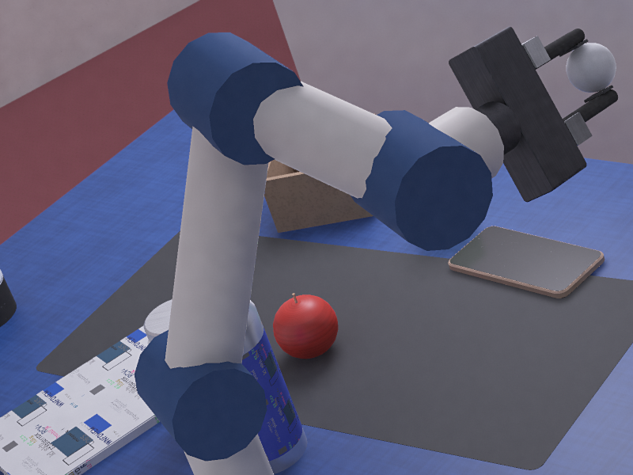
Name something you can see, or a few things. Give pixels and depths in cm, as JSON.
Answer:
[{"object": "phone", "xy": [527, 261], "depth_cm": 171.3}]

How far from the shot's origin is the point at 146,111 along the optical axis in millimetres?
4076

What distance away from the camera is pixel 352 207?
1.891 metres

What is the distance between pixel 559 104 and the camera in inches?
84.95

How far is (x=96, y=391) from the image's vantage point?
1.748 metres

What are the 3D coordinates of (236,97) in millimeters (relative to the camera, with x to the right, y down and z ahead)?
(-56, -99, 1253)

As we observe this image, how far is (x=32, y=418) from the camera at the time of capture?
174.2cm

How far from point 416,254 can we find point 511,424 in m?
0.320

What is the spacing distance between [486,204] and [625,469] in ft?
1.031

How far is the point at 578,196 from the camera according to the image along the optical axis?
180.0 cm

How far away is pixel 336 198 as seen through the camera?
6.191 ft

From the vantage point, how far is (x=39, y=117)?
4232mm

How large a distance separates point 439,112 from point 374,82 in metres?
0.105

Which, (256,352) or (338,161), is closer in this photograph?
(338,161)

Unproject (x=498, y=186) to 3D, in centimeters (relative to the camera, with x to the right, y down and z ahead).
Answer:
(19.1, -5.4, 186.6)

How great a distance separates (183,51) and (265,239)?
0.625 m

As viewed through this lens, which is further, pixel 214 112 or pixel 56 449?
pixel 56 449

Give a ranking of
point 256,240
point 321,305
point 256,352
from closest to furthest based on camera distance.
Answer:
1. point 256,240
2. point 256,352
3. point 321,305
